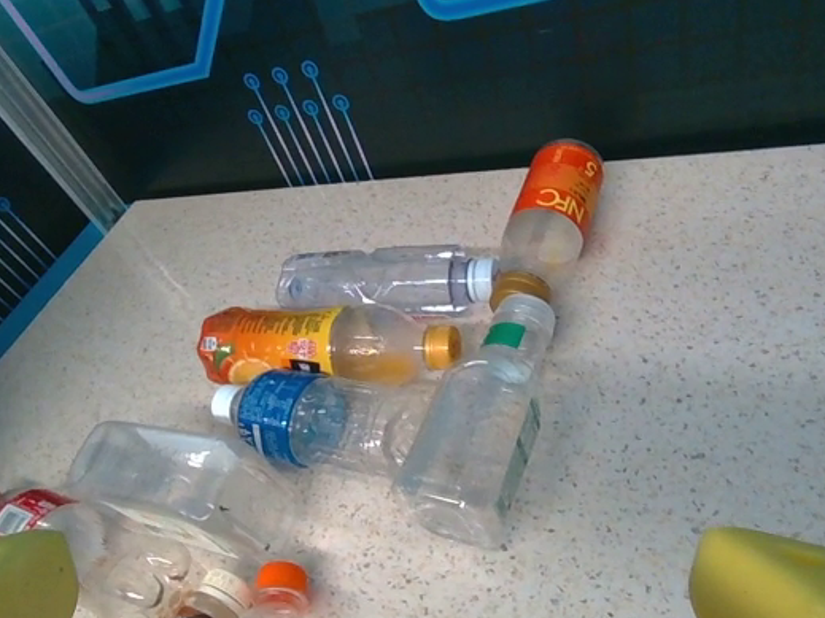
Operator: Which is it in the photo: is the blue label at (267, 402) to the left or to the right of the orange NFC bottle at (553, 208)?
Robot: Left.
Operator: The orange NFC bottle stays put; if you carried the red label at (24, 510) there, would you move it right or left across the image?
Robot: Right.
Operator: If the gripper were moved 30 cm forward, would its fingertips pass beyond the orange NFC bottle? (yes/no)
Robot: No.
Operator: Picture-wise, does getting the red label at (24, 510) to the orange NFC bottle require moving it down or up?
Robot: Up.
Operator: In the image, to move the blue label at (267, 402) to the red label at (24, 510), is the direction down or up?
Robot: Down.
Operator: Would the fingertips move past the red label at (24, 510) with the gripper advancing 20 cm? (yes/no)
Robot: No.
